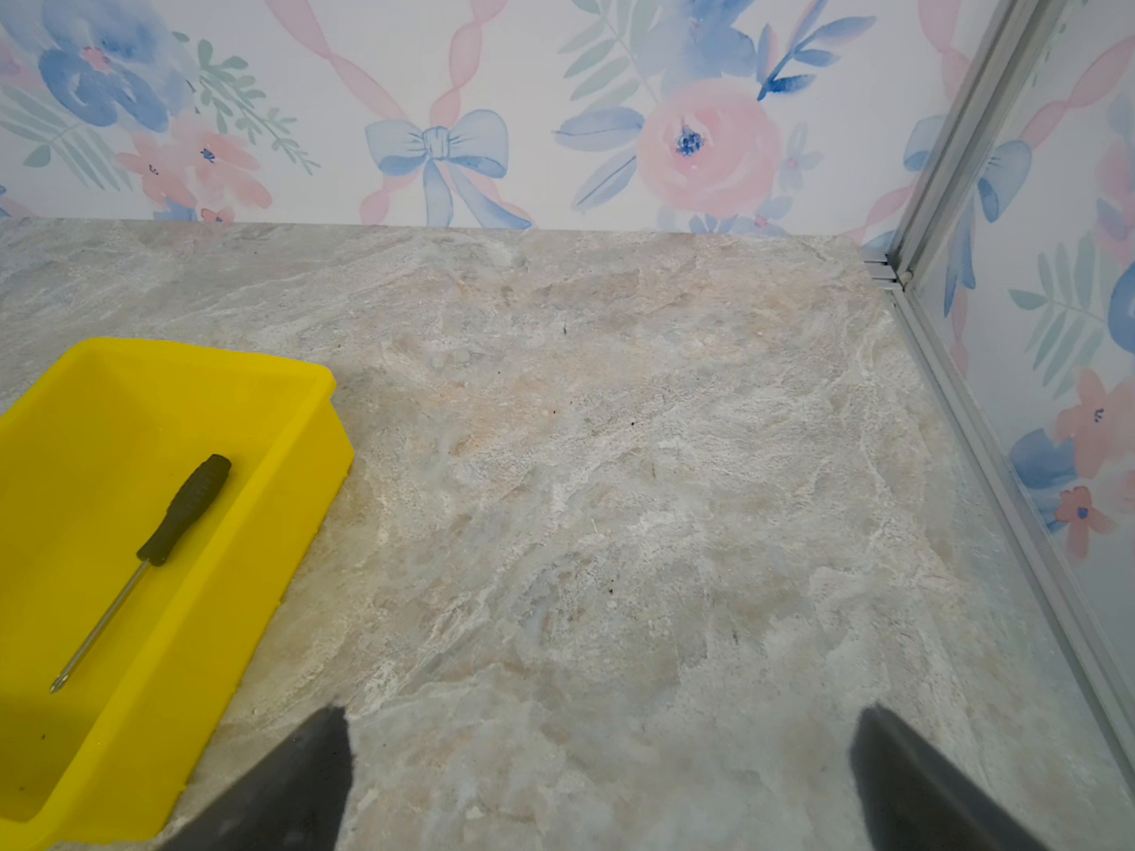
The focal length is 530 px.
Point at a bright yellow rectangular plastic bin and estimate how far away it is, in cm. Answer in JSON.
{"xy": [17, 767], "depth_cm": 26.6}
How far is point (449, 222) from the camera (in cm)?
58.6
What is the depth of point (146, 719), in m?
0.231
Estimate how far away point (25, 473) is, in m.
0.318
